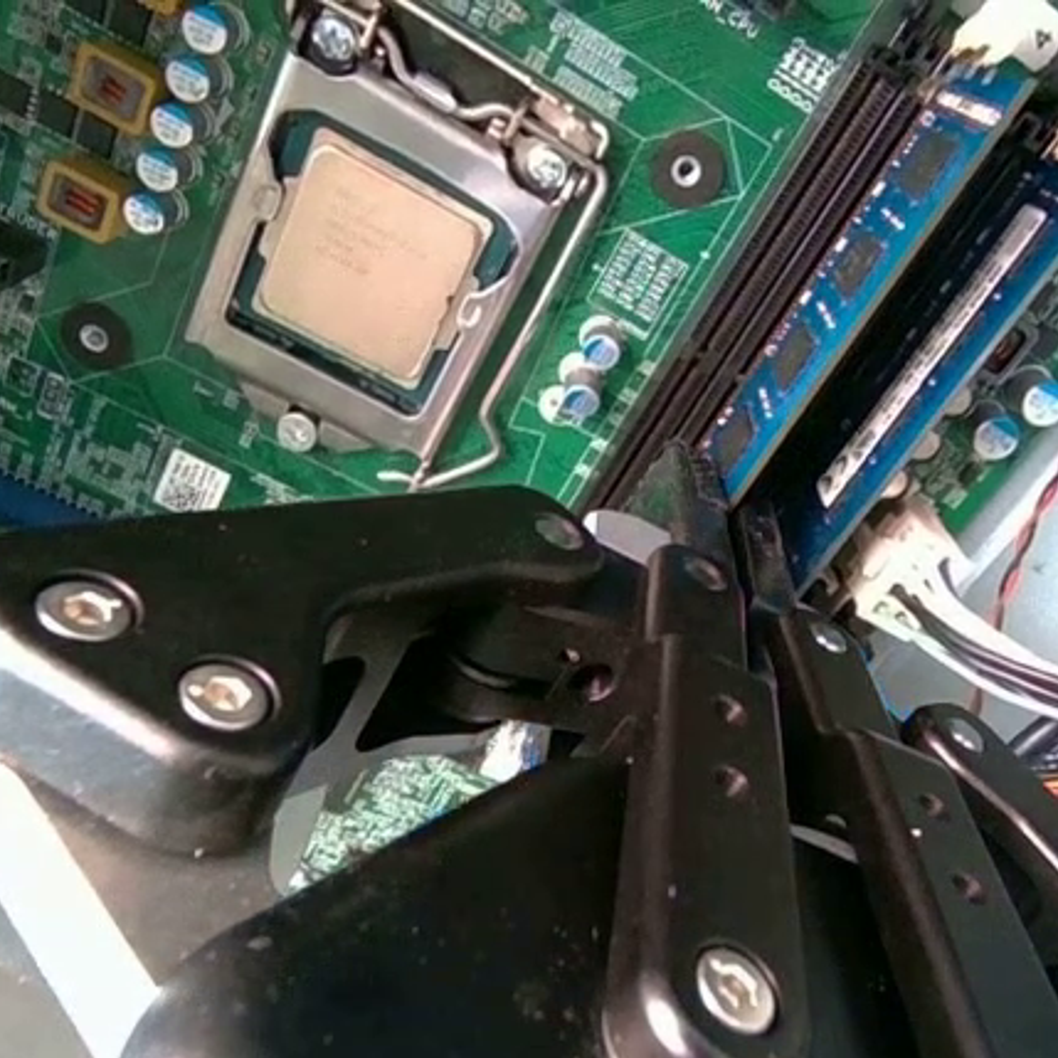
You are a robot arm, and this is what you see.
<question>Depth estimate for the bare processor, please.</question>
<answer>roughly 0.155 m</answer>
<question>For a 0.01 m opening, is the bare processor narrow enough?</question>
<answer>no</answer>
